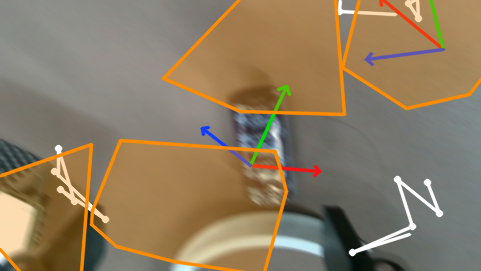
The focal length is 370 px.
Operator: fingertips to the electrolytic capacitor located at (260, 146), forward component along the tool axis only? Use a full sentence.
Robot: Ignoring sideways offset, the electrolytic capacitor located at (260, 146) is ahead of the fingertips along the approach axis by 0.035 m.
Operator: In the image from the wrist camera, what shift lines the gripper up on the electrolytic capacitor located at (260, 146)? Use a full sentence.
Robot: The gripper is lined up with the electrolytic capacitor located at (260, 146) once it moves 0.023 m to the right and 0.027 m up.
